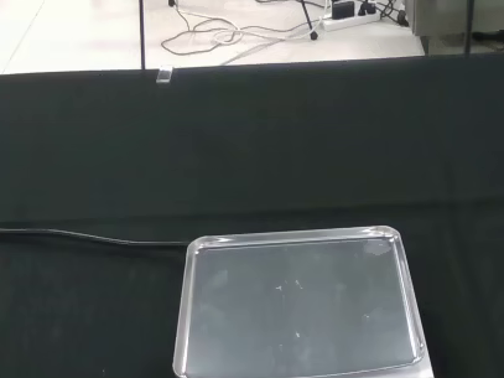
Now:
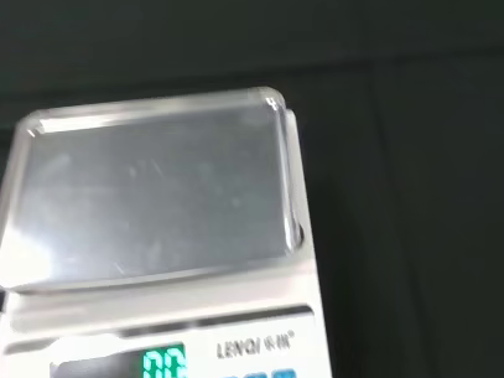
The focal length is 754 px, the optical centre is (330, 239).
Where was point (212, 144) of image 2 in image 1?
[343, 268]
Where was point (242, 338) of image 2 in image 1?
out of view
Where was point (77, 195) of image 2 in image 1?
[238, 305]
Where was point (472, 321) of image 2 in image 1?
out of view
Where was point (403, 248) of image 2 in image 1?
[494, 363]
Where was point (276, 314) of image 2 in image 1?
out of view
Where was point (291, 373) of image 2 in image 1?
out of view
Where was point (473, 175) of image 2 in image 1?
out of view
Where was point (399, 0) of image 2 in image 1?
[475, 152]
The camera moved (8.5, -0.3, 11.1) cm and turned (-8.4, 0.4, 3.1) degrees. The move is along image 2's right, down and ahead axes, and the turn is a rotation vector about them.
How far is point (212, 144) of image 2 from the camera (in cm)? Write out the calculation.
Same point in image 1: (343, 268)
Lens distortion: small
Without the rotation = (343, 268) rotated by (8.4, -0.4, -3.1) degrees = (336, 157)
Parallax in x = 336 − 212 = 124 px
Pixels from centre = 336 − 330 = 6 px
Depth = (focal length × move right − pixels from centre × move ahead) / parallax = (754 × 8.5 − 6 × 11.1) / 124 = (6409 − 66.6) / 124 = 6342.4 / 124 = 51.1 cm
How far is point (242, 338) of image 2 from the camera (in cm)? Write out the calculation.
Same point in image 1: out of view, so can't triangulate
Depth by eye ≈ 44.0 cm
